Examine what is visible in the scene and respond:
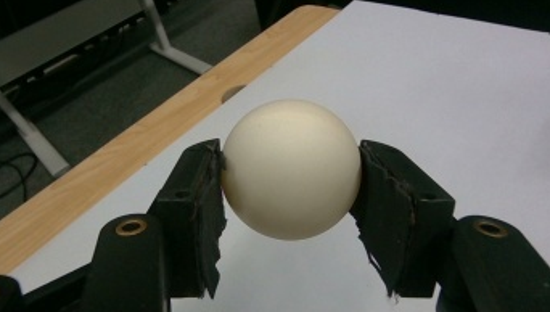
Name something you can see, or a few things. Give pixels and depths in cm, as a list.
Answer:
- cream-white ball [290,168]: 7.9 cm

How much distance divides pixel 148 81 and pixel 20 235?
1429 millimetres

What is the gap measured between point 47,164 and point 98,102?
0.412 meters

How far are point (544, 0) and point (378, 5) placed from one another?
1.276 feet

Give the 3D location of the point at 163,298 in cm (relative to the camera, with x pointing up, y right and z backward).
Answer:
(-2.3, -1.8, -5.4)

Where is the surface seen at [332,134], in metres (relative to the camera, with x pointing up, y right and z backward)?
(0.005, 0.014, -0.086)

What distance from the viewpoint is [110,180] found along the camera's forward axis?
14.83 inches

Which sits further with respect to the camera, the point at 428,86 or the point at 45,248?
the point at 428,86

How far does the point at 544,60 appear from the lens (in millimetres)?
380

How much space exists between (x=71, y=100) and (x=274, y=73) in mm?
1569

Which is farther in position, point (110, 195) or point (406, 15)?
point (406, 15)

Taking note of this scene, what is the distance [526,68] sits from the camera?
37.5 centimetres

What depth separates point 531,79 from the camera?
0.363 metres

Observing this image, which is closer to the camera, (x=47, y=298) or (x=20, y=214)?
(x=47, y=298)

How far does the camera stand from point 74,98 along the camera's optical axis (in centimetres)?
164.5

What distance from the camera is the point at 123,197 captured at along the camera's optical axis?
0.330 meters

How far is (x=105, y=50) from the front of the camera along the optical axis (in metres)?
1.938

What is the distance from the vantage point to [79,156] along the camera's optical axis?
135.2cm
